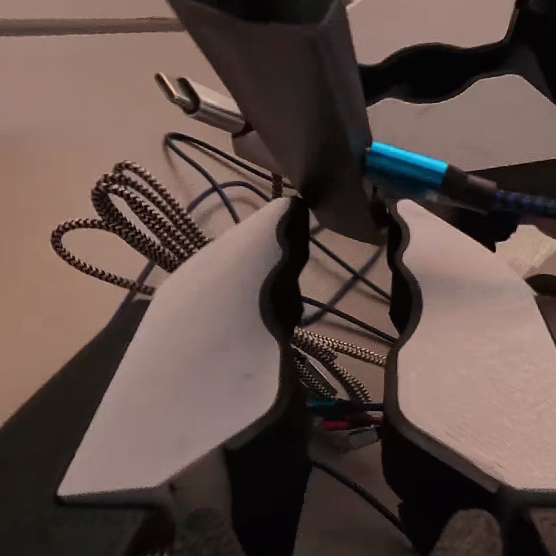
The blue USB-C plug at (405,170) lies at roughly 98 millimeters from the camera.
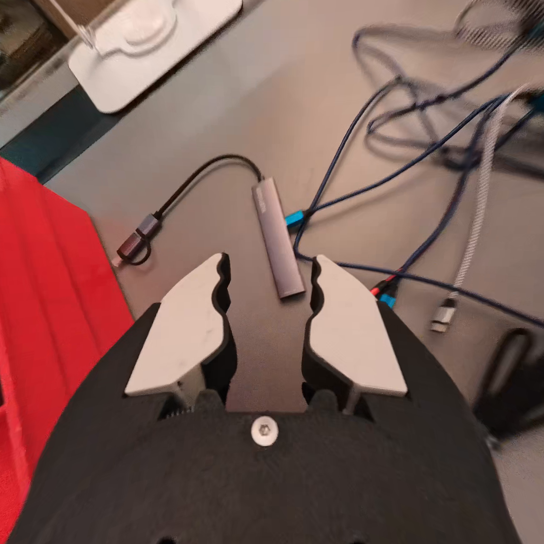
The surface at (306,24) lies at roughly 248 millimeters from the camera.
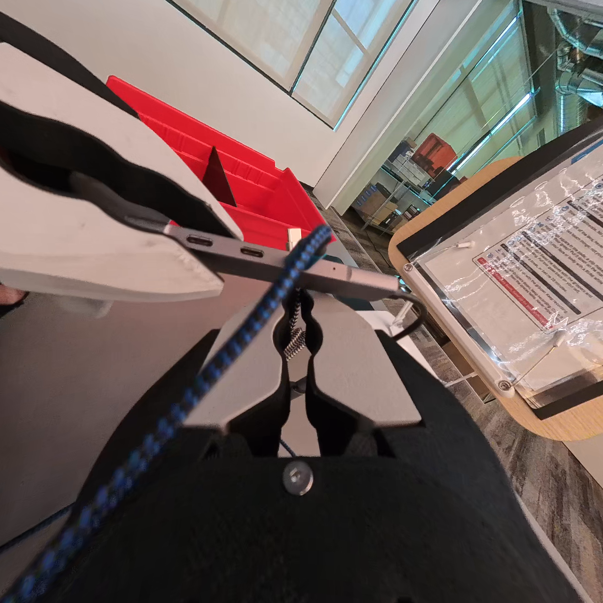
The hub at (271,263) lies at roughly 96 millimeters from the camera.
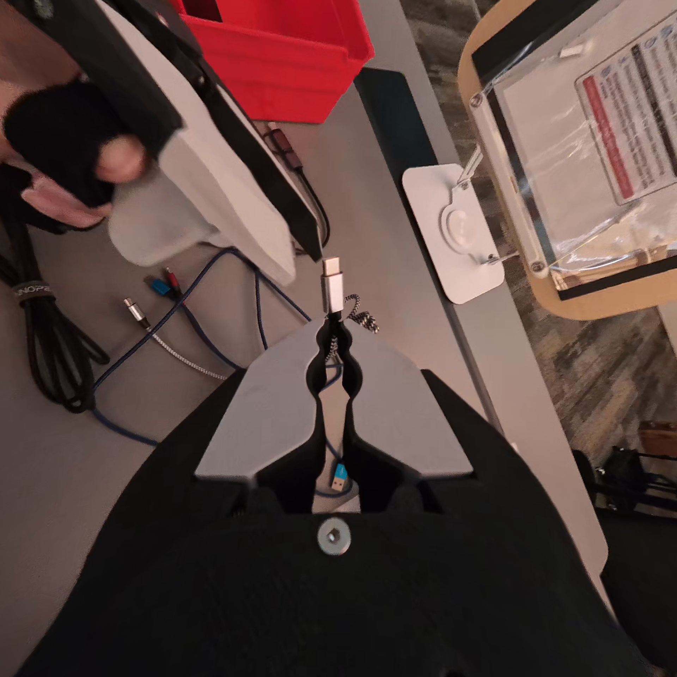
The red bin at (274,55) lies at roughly 259 millimeters from the camera.
